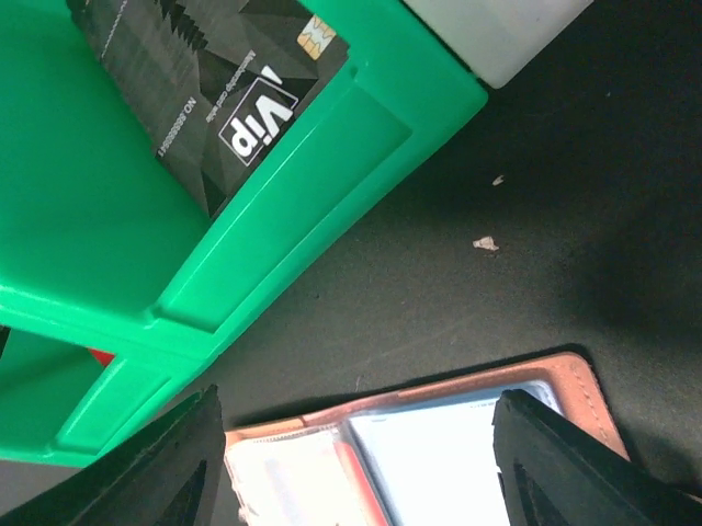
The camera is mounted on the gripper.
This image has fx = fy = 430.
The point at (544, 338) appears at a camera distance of 0.117 m.
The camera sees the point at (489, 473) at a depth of 0.123 m.
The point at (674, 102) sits 0.094 m from the camera.
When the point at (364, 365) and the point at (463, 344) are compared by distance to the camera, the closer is the point at (463, 344).
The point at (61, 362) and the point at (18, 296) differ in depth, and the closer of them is the point at (18, 296).
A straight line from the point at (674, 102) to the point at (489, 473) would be 0.106 m long.
